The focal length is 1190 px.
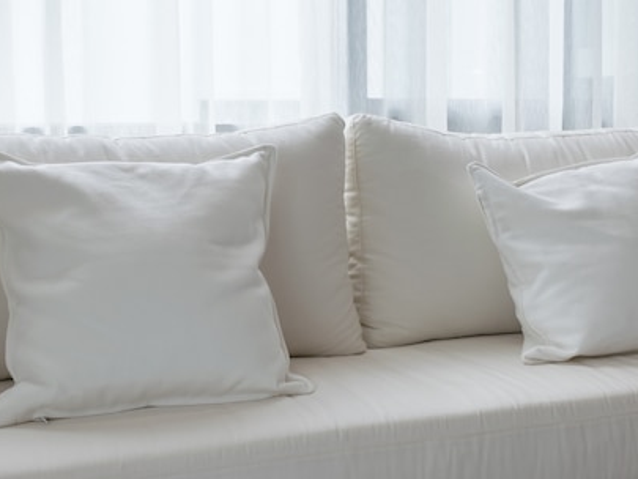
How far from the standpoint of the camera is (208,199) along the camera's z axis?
2.09m

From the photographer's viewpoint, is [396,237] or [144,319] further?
[396,237]

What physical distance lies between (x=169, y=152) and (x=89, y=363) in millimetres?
573

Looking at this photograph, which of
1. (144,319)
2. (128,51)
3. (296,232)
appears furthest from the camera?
(128,51)

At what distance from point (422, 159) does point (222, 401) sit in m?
0.78

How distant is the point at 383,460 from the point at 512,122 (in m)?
1.60

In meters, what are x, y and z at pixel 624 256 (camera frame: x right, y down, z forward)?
(0.60, 0.03, 2.29)

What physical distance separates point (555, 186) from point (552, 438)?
0.66m

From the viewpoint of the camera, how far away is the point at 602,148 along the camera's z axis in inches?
107

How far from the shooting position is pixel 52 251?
77.5 inches

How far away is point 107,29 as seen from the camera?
2747 millimetres

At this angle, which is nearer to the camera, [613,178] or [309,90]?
[613,178]

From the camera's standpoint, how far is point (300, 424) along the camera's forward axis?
72.3 inches

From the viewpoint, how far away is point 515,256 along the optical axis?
2.34 meters

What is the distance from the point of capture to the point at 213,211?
207cm

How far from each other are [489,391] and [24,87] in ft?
4.28

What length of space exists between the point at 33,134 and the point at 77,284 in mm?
638

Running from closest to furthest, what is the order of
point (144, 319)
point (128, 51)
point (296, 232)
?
point (144, 319), point (296, 232), point (128, 51)

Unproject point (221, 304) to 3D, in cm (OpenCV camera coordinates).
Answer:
(-16, 11, 198)

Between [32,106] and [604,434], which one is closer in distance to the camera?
[604,434]

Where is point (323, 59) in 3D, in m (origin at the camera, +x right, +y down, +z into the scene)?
(0.01, -0.45, 2.96)

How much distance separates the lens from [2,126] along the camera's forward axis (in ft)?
8.72

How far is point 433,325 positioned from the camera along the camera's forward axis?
8.01 ft
